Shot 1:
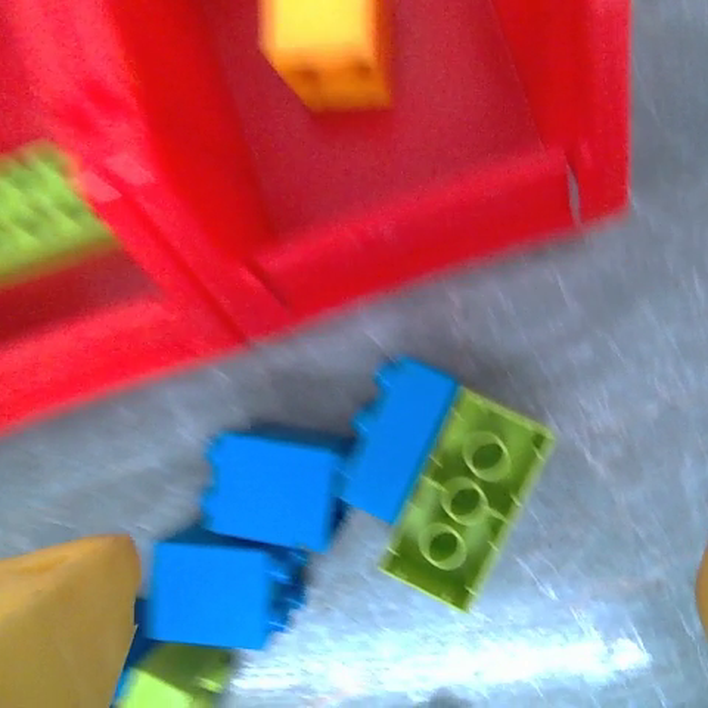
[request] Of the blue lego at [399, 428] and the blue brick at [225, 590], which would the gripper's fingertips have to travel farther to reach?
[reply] The blue brick
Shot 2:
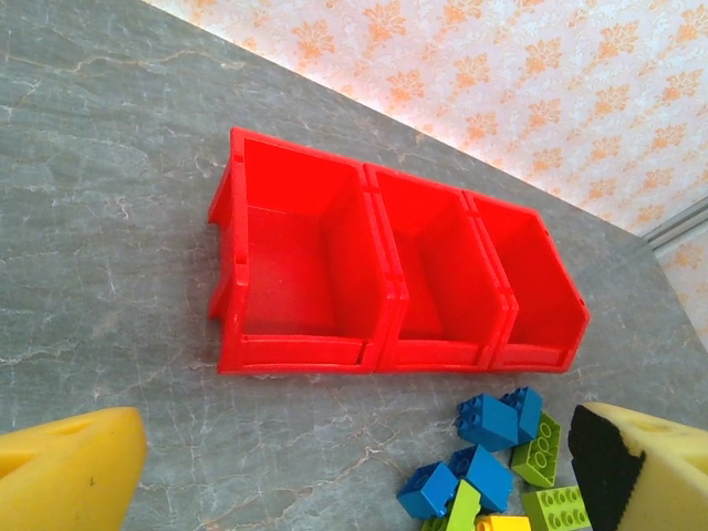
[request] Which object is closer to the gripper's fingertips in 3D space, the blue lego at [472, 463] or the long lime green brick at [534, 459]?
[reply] The blue lego
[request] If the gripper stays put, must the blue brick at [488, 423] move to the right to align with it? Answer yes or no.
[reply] No
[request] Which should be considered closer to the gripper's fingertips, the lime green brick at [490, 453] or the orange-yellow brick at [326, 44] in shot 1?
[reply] The lime green brick
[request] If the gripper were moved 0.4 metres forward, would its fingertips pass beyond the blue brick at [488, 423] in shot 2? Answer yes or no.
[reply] Yes
